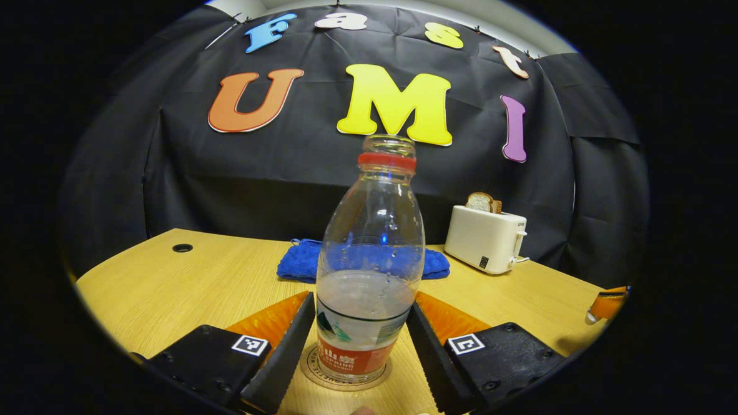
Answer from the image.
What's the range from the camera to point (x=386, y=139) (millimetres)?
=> 100 millimetres.
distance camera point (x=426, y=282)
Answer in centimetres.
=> It's about 34.5 centimetres away.
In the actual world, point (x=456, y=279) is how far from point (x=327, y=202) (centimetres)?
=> I get 36.0 centimetres.
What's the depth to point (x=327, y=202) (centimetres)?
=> It's about 48.2 centimetres away.
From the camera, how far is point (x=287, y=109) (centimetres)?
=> Approximately 45.0 centimetres.
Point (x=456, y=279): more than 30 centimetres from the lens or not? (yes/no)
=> yes
